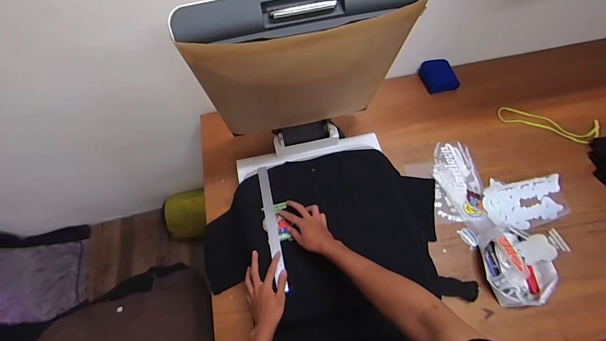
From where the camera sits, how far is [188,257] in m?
1.67

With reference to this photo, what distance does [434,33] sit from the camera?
3.668ft

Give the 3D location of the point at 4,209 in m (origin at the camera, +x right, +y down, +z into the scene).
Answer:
(-1.566, 0.204, 1.617)

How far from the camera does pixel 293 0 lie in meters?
0.49

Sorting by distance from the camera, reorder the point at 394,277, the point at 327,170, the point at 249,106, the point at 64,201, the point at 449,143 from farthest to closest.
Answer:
the point at 64,201
the point at 449,143
the point at 327,170
the point at 249,106
the point at 394,277

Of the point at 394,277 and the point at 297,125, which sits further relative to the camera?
the point at 297,125

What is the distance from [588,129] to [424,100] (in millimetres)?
585

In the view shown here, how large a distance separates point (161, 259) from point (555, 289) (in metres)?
1.67

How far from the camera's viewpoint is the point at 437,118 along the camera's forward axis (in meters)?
1.05

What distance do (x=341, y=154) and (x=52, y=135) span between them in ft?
5.11

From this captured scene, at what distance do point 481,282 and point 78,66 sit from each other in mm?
1844

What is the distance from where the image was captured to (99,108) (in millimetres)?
1588

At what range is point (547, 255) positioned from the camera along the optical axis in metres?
0.81

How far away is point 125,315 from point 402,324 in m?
0.86

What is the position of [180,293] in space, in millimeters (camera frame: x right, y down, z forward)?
(-400, 402, 1008)

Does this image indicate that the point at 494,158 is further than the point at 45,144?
No

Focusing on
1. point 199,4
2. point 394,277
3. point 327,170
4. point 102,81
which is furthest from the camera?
point 102,81

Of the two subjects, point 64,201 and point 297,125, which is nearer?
point 297,125

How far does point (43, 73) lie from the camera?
4.673 ft

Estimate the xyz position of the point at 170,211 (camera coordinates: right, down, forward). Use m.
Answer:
(-0.695, 0.215, 1.613)

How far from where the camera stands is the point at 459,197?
0.92 metres

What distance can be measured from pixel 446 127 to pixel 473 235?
373 millimetres

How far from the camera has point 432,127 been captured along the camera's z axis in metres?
1.03
